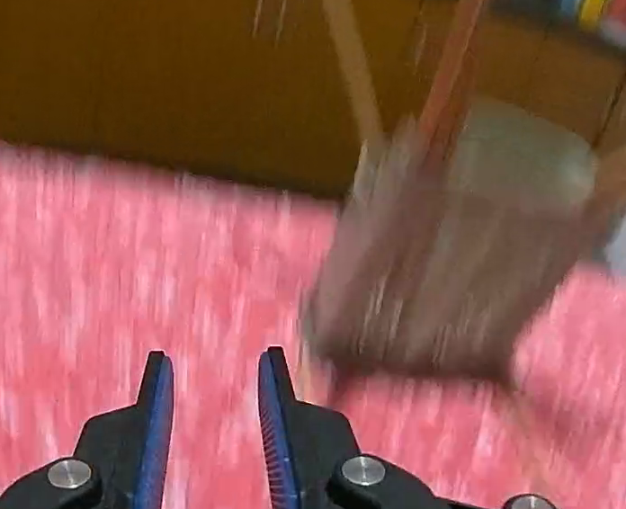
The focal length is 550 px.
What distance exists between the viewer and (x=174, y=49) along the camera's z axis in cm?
125.4

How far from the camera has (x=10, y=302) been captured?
0.270 m

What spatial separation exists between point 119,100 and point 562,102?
1315 millimetres

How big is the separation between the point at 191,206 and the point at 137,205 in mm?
39

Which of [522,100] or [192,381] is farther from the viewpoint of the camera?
[522,100]

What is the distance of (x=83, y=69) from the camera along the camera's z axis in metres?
1.233

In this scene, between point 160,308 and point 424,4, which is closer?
point 160,308

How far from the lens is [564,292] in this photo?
0.473 m

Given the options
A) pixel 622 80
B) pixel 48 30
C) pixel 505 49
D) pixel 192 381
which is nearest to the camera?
pixel 192 381

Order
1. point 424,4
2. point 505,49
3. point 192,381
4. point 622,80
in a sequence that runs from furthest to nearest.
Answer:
point 622,80 → point 505,49 → point 424,4 → point 192,381

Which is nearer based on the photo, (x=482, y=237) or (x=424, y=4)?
(x=482, y=237)

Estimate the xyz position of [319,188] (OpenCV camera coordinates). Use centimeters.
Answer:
(2.1, -19.2, 161.6)

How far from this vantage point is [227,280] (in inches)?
13.54

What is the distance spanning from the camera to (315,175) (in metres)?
1.581

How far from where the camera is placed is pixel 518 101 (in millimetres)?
1549

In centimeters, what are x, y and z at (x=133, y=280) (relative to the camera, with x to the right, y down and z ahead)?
(-10.6, 1.6, 31.7)

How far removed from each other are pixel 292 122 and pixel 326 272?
120.5 centimetres

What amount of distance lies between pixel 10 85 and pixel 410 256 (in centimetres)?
131.3

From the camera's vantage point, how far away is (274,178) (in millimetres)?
1563

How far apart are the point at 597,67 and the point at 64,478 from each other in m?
1.837

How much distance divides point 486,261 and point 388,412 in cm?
10.1

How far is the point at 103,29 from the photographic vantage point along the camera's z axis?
118.1cm

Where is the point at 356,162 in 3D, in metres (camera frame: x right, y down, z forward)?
(0.128, -0.261, 1.576)
